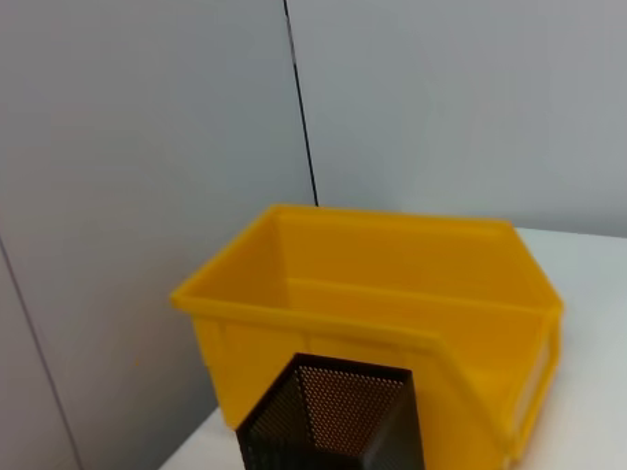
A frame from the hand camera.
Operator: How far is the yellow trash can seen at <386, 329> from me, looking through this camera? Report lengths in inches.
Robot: 18
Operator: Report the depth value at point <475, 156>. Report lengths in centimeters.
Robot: 81
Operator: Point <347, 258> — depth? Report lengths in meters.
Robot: 0.61
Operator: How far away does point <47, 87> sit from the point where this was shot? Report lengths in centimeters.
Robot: 53
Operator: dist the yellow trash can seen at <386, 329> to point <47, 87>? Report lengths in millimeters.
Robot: 261
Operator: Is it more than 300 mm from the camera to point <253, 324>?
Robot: Yep
